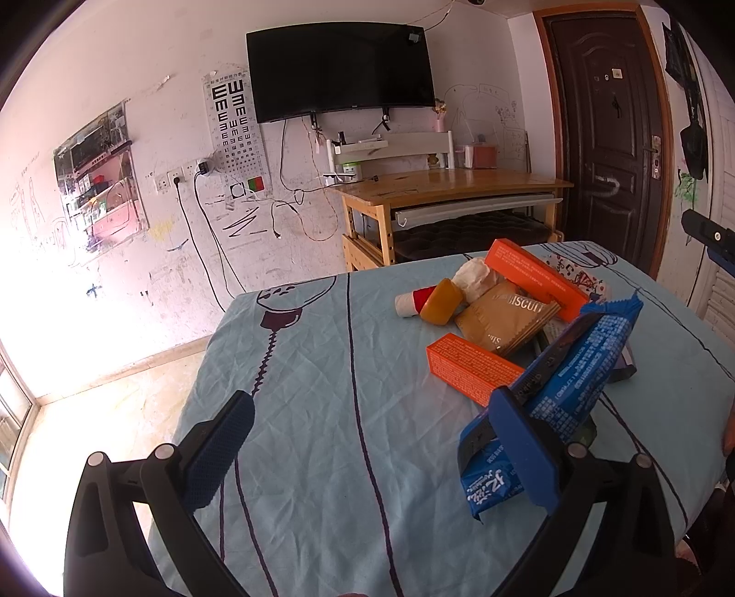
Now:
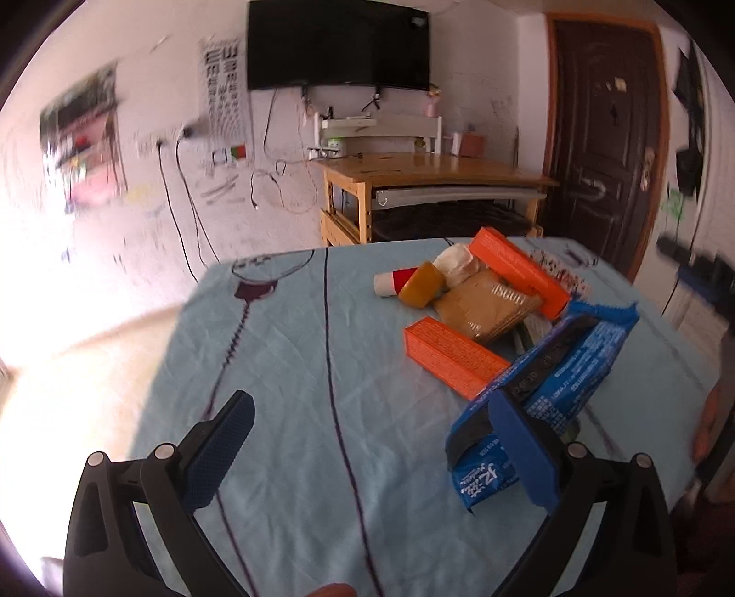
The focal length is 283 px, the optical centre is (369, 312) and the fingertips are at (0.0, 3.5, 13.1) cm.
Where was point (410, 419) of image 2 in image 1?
[435, 434]
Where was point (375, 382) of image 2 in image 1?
[400, 401]
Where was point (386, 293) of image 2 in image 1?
[408, 313]
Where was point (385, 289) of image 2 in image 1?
[406, 309]
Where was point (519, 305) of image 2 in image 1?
[537, 313]
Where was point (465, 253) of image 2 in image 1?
[481, 267]
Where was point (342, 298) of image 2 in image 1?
[366, 321]
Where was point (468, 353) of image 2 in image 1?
[489, 366]
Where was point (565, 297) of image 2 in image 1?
[583, 300]
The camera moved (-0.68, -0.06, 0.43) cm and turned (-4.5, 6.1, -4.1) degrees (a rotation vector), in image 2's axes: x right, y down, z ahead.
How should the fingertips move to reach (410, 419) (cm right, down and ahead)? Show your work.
Match in image 1: (435, 434)
Lens distortion: too large to triangulate
Estimated depth ≈ 15.8 cm
Right of the camera ≈ 2.4 cm
Down from the camera ≈ 6.3 cm
From the fingertips = (right, down, depth) − fingertips = (2.4, 6.3, 15.8) − (0.0, 3.5, 13.1) = (2.4, 2.8, 2.7) cm
If I closed now, would that point be between the fingertips? no
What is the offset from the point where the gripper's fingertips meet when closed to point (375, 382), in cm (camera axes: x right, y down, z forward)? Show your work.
Match in image 1: (400, 401)
Lens distortion: small
With the camera's turn undone = (400, 401) rotated by (4.5, -6.1, 4.1) degrees = (364, 378)
Parallax in x = 364 − 375 = -11 px
Pixels from centre = 364 − 369 = -5 px
Depth = (focal length × move right − pixels from centre × move ahead) ÷ parallax = (283 × (-0.68) − (-5) × 0.43) ÷ (-11) = (-192.44 − (-2.15)) ÷ (-11) = -190.29 ÷ (-11) = 17.3 cm
Right of the camera = (x − centre x) × depth ÷ focal length = (375 − 369) × 17.3 ÷ 283 = 0.4 cm
Down from the camera = (y − centre y) × depth ÷ focal length = (382 − 312) × 17.3 ÷ 283 = 4.3 cm
From the fingertips = (right, down, depth) − fingertips = (0.4, 4.3, 17.3) − (0.0, 3.5, 13.1) = (0.4, 0.8, 4.2) cm
If I closed now, would that point be between the fingertips? no
